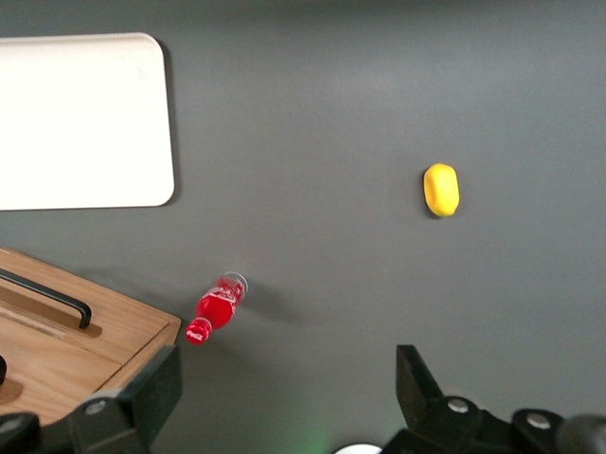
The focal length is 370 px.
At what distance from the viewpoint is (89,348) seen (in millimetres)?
478

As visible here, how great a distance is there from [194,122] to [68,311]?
341 millimetres

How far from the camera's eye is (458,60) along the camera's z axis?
566 millimetres

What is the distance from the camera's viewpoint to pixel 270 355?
65.1cm

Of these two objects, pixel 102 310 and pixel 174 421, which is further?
pixel 174 421

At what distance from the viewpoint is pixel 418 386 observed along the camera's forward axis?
106 mm

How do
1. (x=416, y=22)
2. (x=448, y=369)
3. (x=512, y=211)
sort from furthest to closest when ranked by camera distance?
1. (x=448, y=369)
2. (x=512, y=211)
3. (x=416, y=22)

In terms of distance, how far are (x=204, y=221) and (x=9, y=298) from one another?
0.286 metres

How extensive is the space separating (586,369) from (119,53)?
95.8 centimetres

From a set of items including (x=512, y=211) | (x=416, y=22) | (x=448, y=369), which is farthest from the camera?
(x=448, y=369)

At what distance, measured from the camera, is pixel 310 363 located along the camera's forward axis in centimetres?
65.2

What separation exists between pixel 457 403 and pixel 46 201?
71.1cm

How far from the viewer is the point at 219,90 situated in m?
0.578

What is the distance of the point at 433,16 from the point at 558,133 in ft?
0.899

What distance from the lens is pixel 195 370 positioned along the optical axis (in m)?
0.659

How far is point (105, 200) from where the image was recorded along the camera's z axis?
608mm

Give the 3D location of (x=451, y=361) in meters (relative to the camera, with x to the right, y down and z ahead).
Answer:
(0.257, 0.240, 0.647)

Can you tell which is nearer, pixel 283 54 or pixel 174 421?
pixel 283 54

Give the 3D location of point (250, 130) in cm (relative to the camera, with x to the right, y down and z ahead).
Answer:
(-9.2, -15.7, 58.8)

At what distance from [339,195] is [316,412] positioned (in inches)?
15.82

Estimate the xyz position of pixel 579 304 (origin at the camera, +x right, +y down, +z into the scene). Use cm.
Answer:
(47.2, 13.3, 62.7)

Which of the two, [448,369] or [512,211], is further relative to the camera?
[448,369]

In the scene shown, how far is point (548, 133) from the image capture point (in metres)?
0.582
